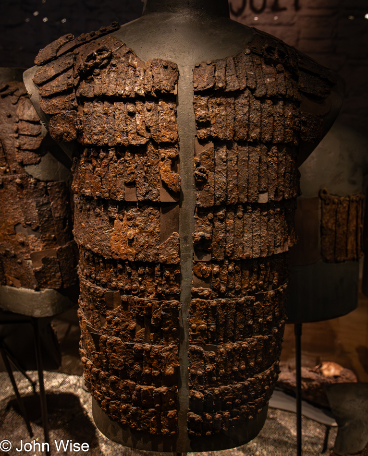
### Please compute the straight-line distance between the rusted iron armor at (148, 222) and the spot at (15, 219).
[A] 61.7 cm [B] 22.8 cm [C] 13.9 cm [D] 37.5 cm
[D] 37.5 cm

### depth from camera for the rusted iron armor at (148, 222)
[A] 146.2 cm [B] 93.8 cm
[B] 93.8 cm

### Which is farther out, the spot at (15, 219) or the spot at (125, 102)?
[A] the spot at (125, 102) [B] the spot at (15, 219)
[B] the spot at (15, 219)

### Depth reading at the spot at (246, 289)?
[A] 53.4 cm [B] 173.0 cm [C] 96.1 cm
[C] 96.1 cm

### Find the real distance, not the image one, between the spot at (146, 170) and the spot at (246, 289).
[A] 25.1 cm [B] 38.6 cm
[A] 25.1 cm

